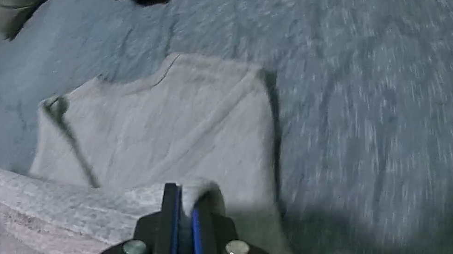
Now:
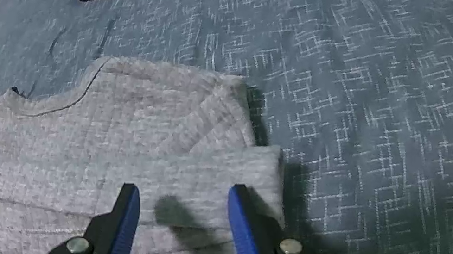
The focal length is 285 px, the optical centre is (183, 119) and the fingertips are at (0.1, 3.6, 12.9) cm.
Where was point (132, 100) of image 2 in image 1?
[197, 81]
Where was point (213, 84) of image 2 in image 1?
[247, 70]
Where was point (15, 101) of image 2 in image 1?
[103, 84]
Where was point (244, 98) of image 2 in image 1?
[264, 78]
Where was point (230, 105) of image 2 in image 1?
[256, 83]
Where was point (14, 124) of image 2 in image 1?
[105, 101]
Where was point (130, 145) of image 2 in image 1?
[197, 109]
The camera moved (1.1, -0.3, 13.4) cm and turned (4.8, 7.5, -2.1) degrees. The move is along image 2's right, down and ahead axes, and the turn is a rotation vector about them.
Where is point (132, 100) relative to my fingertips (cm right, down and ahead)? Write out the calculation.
Match in image 1: (197, 81)
Lens distortion: small
Without the rotation = (197, 81) rotated by (-4.8, -7.5, 2.1) degrees = (161, 105)
Shift in x = 161 - 132 = 29 px
Pixels from centre = 161 - 183 = -22 px
Depth = (focal length * move right - pixels from centre * move ahead) / shift = (285 * 1.1 - (-22) * 13.4) / 29 = (313.5 - (-294.8)) / 29 = 608.3 / 29 = 21.0 cm
Right of the camera = (x - centre x) * depth / focal length = (132 - 183) * 21.0 / 285 = -3.8 cm
Down from the camera = (y - centre y) * depth / focal length = (100 - 119) * 21.0 / 285 = -1.4 cm
Offset = (right, down, depth) - fingertips = (-3.8, -1.4, 21.0) - (0.1, 3.6, 12.9) = (-3.9, -5.0, 8.1) cm
Would the fingertips close on that exact spot? no
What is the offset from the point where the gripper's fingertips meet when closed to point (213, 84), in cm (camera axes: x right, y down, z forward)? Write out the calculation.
Match in image 1: (247, 70)
Lens distortion: too large to triangulate
Estimated depth ~ 17.2 cm
Right of the camera = (x - centre x) * depth / focal length = (213 - 183) * 17.2 / 285 = 1.8 cm
Down from the camera = (y - centre y) * depth / focal length = (84 - 119) * 17.2 / 285 = -2.1 cm
Offset = (right, down, depth) - fingertips = (1.8, -2.1, 17.2) - (0.1, 3.6, 12.9) = (1.7, -5.7, 4.3) cm
Would the fingertips close on that exact spot? no
